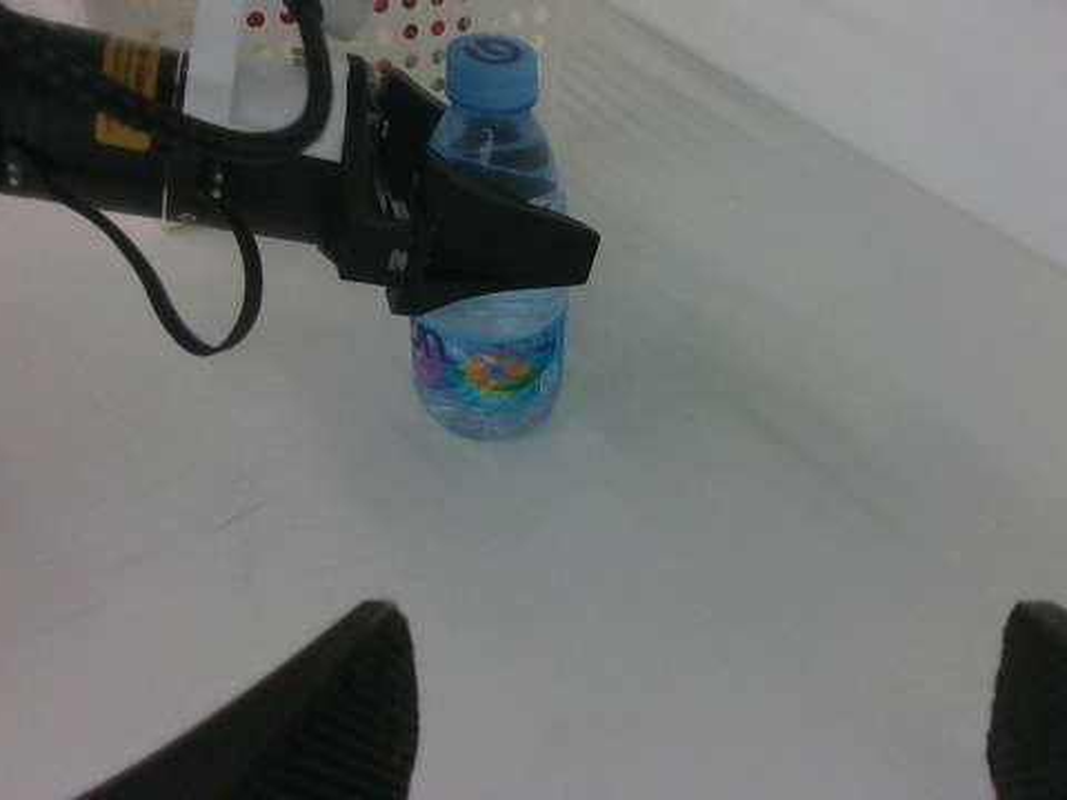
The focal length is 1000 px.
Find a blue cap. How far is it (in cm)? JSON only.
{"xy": [492, 63], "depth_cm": 33.9}
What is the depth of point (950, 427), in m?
0.498
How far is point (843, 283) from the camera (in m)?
0.580
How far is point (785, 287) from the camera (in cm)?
56.9
